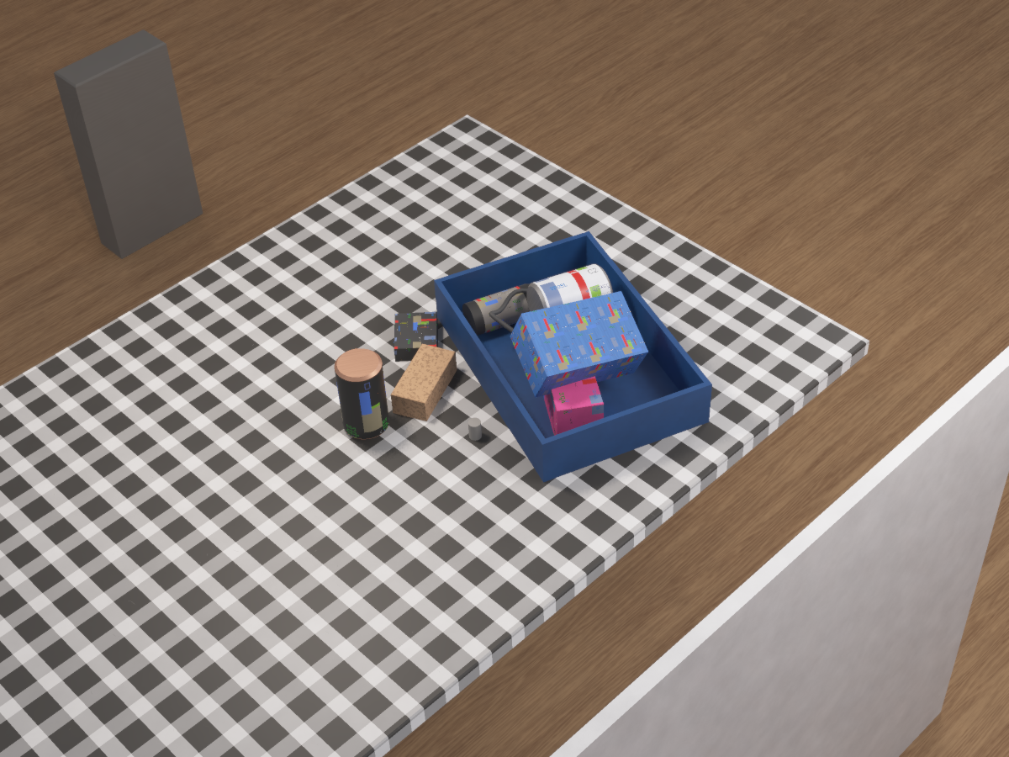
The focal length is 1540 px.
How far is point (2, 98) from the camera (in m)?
4.150
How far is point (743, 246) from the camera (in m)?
3.586
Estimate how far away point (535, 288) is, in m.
2.229
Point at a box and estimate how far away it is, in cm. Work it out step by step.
Pixel: (424, 382)
Endpoints: (405, 371), (442, 392)
Apparent size = √((442 - 405)² + (392 - 371)²) = 43 px
Actual size ≈ 6.2 cm
Distance = focal length · actual size / apparent size = 1540 · 6.2 / 43 = 222.0 cm
